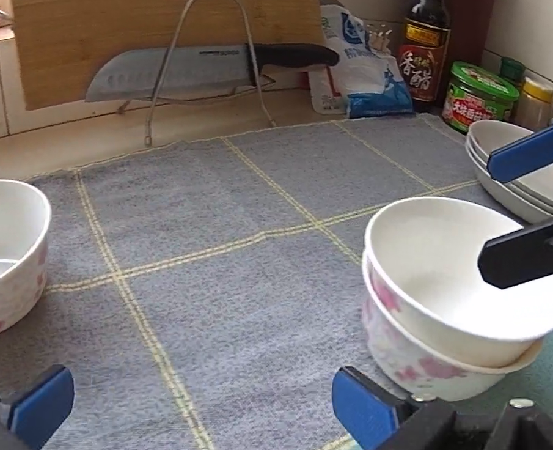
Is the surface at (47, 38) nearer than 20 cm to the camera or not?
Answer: No
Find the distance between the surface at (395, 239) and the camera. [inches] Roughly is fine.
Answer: 10
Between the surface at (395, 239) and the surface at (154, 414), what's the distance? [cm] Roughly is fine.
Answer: 16
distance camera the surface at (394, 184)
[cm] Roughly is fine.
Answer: 43
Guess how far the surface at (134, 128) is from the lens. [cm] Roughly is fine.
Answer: 46
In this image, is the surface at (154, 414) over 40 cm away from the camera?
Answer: No
